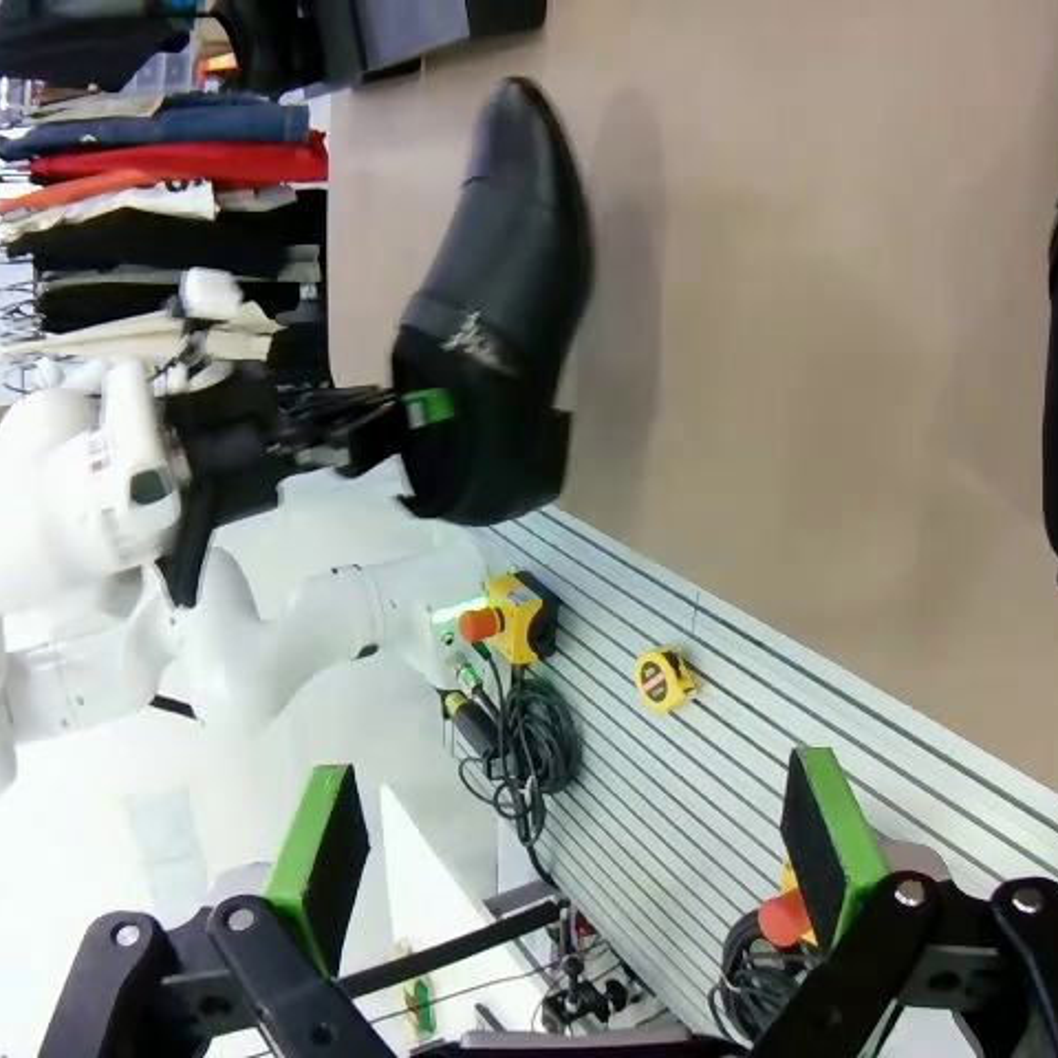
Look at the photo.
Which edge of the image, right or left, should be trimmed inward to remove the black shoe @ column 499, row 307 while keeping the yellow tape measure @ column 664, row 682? left
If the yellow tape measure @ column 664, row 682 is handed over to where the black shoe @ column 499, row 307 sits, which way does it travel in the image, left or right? left
